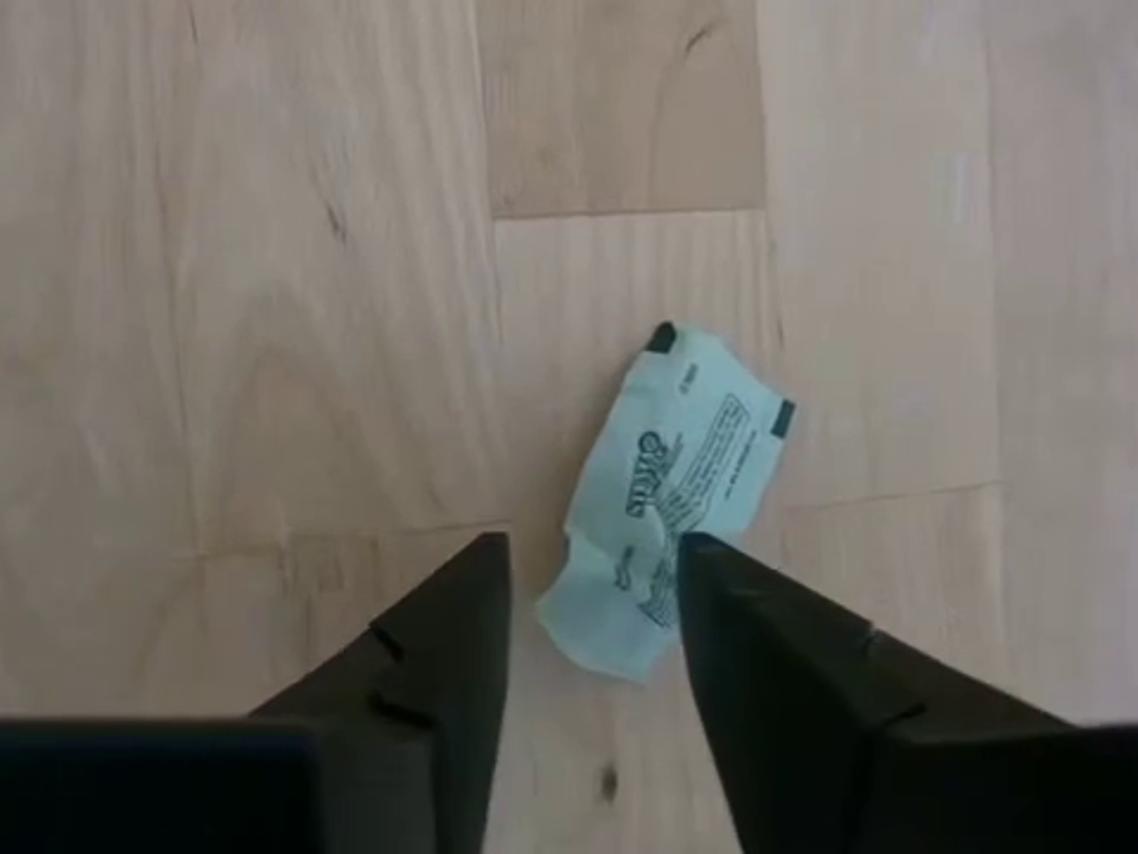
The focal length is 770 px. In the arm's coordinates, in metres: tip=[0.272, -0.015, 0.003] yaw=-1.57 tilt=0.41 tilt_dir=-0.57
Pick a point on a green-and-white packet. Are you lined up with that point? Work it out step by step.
Green-and-white packet: at (683, 459)
Going straight down, the gripper lands at: (559, 543)
Error right in the image ≈ 0.021 m
Error up in the image ≈ 0.013 m
Image right, in the arm's axes = (cos(yaw), sin(yaw)) = (cos(-1.57), sin(-1.57)) = (0.001, -1.000)
Image up, in the arm's axes = (-sin(yaw), cos(yaw)) = (1.000, 0.001)
Move = error right × image right + error up × image up = 0.021 × (0.001, -1.000) + 0.013 × (1.000, 0.001) = (0.013, -0.021) m
Target = tip + move = (0.272, -0.015) + (0.013, -0.021) = (0.285, -0.036) m
Length of the move = √(0.013² + (-0.021)²) = 0.025 m
Lined up (within 0.02 m)? 0.025 ≥ 0.02, so no
